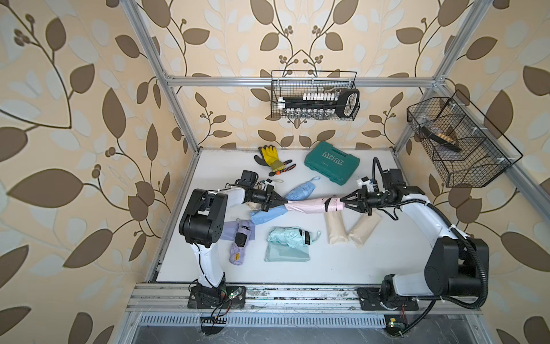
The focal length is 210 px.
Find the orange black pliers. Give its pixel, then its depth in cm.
(272, 173), 110.6 cm
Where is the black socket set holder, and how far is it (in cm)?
(343, 103), 85.3 cm
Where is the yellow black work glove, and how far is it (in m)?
(268, 156), 1.159 m
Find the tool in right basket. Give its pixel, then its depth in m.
(440, 138), 0.752 m
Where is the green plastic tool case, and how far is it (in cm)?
(322, 158), 112.5 cm
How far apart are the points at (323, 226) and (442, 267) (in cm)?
52.0
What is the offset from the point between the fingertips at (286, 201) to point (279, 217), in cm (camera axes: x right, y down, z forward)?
-3.2, 7.8, 5.9
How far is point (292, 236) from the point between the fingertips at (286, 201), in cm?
14.4
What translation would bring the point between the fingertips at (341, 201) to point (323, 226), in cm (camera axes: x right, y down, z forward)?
-4.9, 12.3, 11.2
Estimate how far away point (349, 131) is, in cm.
117.8
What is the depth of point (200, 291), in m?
0.656
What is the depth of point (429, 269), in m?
0.474
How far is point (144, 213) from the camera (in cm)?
84.4
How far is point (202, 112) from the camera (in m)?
1.077
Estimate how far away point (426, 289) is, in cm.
50.4
